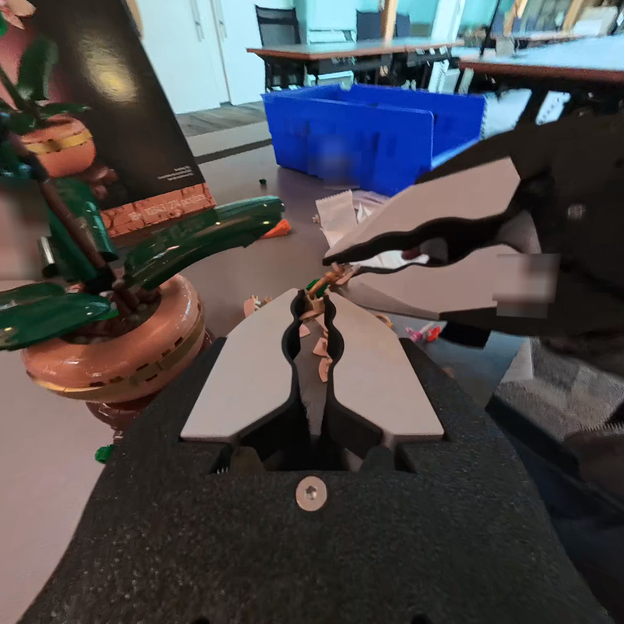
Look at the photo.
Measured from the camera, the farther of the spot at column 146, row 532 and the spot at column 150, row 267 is the spot at column 150, row 267.
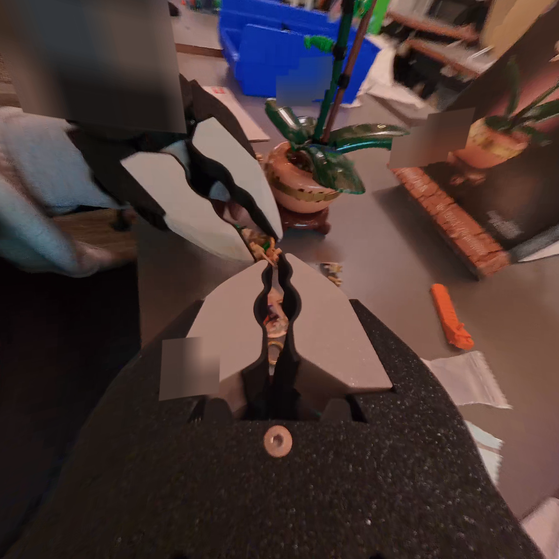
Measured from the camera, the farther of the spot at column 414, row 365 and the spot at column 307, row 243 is the spot at column 307, row 243.
